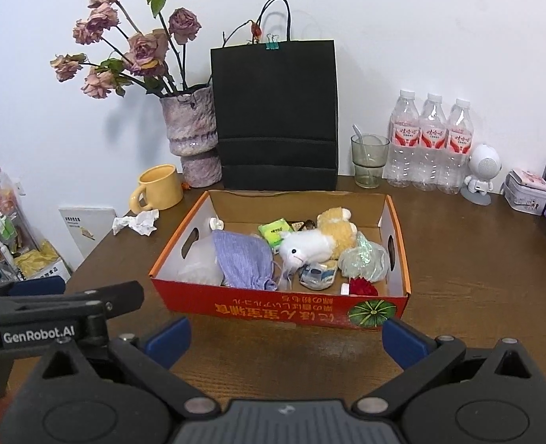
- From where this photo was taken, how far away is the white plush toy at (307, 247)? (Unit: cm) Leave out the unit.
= 42.5
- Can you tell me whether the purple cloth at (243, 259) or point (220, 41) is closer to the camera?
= purple cloth at (243, 259)
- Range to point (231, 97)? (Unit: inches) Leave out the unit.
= 22.3
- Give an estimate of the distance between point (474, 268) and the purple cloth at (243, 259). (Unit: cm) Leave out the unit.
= 38.2
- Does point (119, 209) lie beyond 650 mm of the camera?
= Yes.
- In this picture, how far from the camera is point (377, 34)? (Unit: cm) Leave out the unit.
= 50.6
